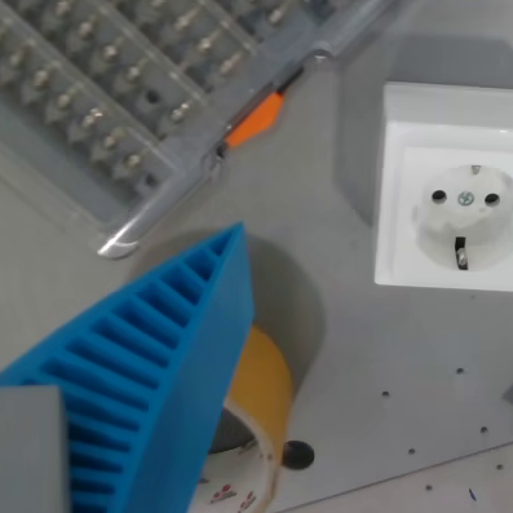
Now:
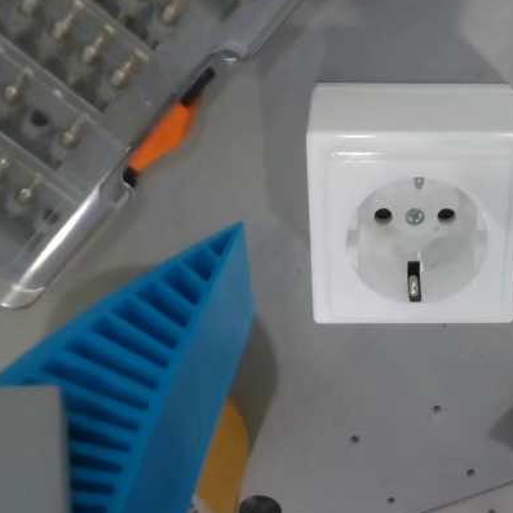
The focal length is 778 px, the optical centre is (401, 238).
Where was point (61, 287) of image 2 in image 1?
[147, 243]
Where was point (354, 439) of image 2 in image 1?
[385, 394]
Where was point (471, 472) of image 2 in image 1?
[484, 429]
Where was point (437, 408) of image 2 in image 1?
[460, 371]
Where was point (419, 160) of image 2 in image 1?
[478, 151]
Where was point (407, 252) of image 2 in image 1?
[457, 228]
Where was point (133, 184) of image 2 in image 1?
[222, 157]
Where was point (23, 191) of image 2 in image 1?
[132, 158]
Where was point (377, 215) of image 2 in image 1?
[434, 195]
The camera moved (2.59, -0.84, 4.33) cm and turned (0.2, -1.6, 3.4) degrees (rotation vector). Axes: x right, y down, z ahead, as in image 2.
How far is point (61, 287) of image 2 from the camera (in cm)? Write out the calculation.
Match in image 1: (147, 243)
Lens distortion: small
Corrected for the turn = (147, 243) rotated by (-0.2, 1.6, -3.4) degrees = (172, 260)
Shift in x = 172 - 61 = 111 px
Pixels from centre = 172 - 401 = -229 px
Depth = (focal length · move right - pixels from centre · move ahead) / shift = (778 · 2.59 - (-229) · 4.33) / 111 = (2015.02 - (-991.57)) / 111 = 3006.59 / 111 = 27.1 cm
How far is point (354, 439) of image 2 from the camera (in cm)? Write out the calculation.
Match in image 1: (385, 394)
Lens distortion: small
Corrected for the turn = (385, 394) rotated by (-0.2, 1.6, -3.4) degrees = (416, 397)
Shift in x = 416 - 354 = 62 px
Pixels from centre = 416 - 401 = 15 px
Depth = (focal length · move right - pixels from centre · move ahead) / shift = (778 · 2.59 - 15 · 4.33) / 62 = (2015.02 - 64.95) / 62 = 1950.07 / 62 = 31.5 cm
